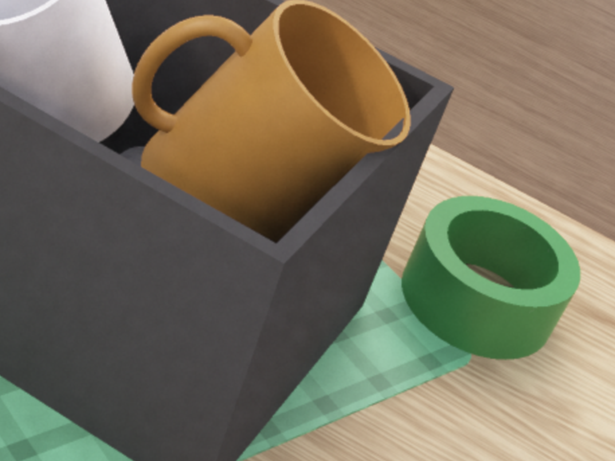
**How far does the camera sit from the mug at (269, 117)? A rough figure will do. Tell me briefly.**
Estimated at 56 centimetres.

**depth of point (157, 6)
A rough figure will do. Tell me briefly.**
70 centimetres, roughly.

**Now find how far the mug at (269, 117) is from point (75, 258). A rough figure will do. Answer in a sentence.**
I get 11 centimetres.

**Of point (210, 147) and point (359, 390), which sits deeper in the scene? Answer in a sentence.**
That's point (359, 390).

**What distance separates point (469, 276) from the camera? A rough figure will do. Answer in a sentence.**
Its depth is about 72 centimetres.

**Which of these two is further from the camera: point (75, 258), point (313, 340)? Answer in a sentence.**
Point (313, 340), it's more distant.

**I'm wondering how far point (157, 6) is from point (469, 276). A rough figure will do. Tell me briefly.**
Roughly 25 centimetres.

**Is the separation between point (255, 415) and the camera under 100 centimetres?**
Yes.

